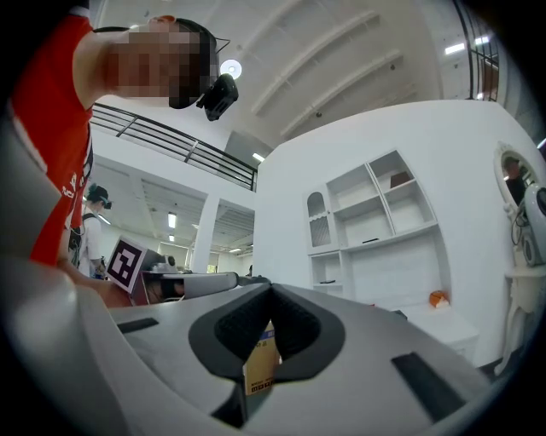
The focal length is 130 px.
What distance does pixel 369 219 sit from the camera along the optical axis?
3.073 ft

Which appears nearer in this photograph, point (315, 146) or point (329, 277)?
point (329, 277)

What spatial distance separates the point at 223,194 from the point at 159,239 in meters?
4.758

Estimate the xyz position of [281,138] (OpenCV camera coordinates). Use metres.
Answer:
(0.244, -2.489, 3.708)

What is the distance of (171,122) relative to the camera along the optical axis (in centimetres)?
206.4

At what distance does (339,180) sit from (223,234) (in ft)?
12.610

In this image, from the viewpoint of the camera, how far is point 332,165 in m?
1.410

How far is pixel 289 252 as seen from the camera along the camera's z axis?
1.517m

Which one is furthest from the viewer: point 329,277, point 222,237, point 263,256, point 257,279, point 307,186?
point 222,237

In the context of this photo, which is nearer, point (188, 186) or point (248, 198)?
point (188, 186)

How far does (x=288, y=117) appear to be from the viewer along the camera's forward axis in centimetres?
311.6

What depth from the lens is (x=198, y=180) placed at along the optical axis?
1.820m

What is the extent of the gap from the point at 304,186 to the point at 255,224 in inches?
43.21

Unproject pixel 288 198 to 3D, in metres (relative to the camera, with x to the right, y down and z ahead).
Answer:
(0.208, -0.257, 1.823)

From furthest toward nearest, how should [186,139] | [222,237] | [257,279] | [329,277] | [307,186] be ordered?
1. [222,237]
2. [186,139]
3. [307,186]
4. [257,279]
5. [329,277]

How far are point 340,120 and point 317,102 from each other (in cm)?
192.6

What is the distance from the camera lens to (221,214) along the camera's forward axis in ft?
8.615

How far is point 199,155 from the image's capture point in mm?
2065

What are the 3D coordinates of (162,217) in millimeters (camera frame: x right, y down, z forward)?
(-3043, 24, 2863)

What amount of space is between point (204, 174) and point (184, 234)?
311.2cm

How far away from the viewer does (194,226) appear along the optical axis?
3.278 metres

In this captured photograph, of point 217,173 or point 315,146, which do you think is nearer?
point 315,146

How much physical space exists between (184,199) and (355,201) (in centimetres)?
281.2
